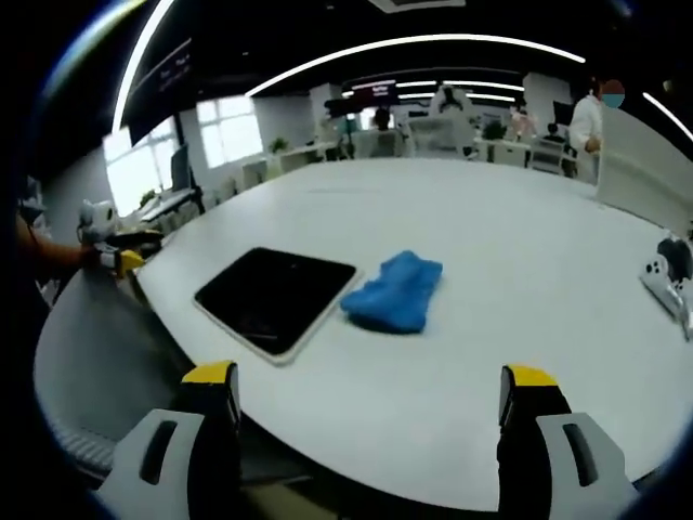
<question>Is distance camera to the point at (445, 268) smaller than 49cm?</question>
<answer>yes</answer>
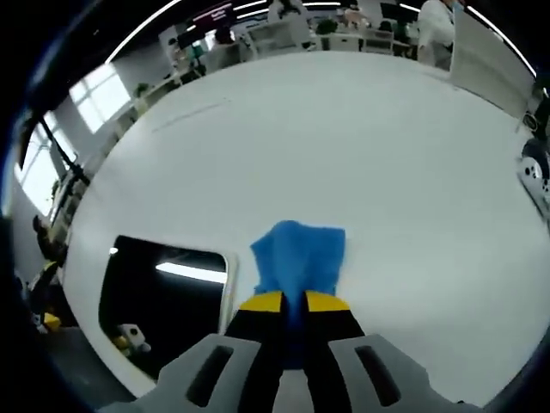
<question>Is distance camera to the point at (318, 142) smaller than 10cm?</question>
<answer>no</answer>
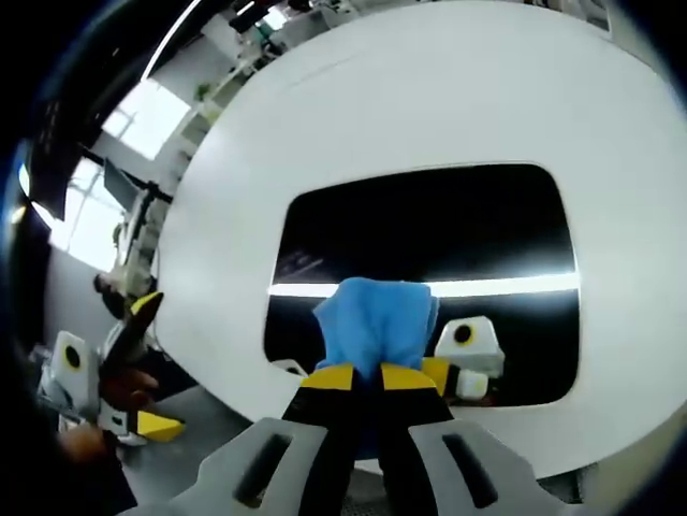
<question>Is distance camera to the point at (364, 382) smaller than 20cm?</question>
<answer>yes</answer>
